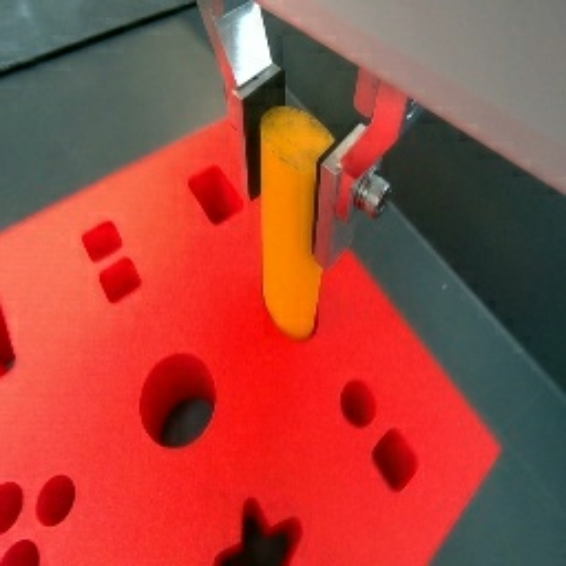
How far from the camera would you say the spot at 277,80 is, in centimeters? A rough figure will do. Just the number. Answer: 13
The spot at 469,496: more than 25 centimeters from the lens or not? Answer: No.
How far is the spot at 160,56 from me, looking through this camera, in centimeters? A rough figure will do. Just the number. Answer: 36
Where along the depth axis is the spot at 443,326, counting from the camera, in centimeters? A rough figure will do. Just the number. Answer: 25
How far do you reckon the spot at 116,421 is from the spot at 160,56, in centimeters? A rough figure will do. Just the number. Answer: 31
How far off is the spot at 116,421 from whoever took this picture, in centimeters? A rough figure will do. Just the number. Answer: 16
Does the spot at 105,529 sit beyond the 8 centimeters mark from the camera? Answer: Yes.
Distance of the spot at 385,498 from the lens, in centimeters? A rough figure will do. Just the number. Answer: 15
